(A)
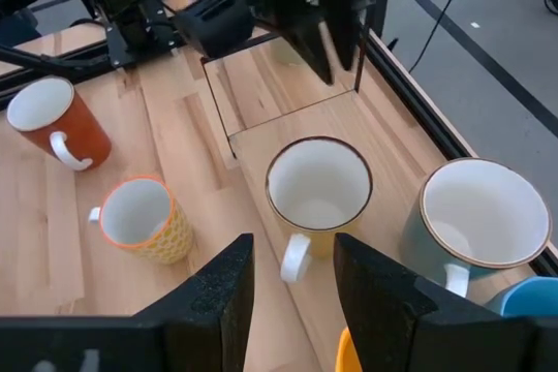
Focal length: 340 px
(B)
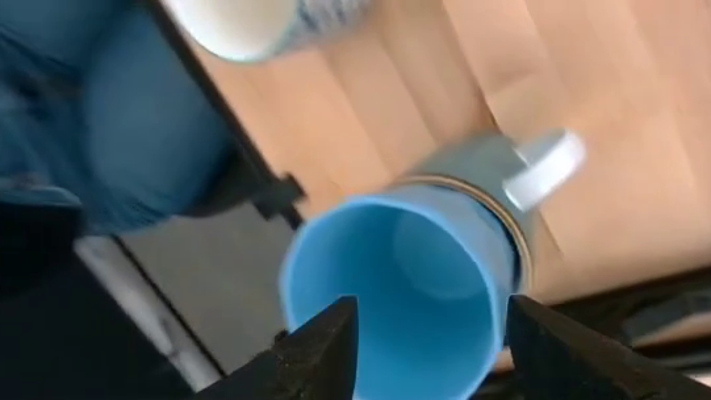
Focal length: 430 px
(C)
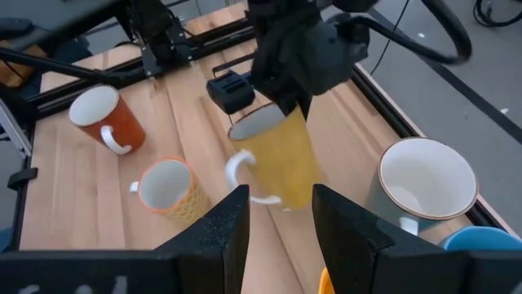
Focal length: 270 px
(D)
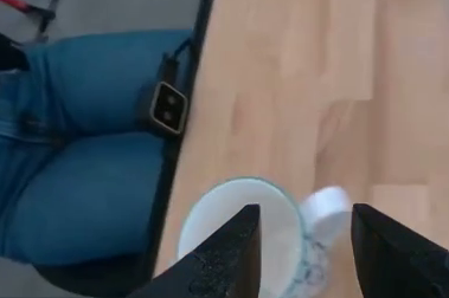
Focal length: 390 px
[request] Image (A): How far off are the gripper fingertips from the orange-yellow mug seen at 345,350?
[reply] 18.1 cm
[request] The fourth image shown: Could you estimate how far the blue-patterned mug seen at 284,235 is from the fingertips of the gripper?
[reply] 11.0 cm
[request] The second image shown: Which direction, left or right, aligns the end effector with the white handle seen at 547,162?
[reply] right
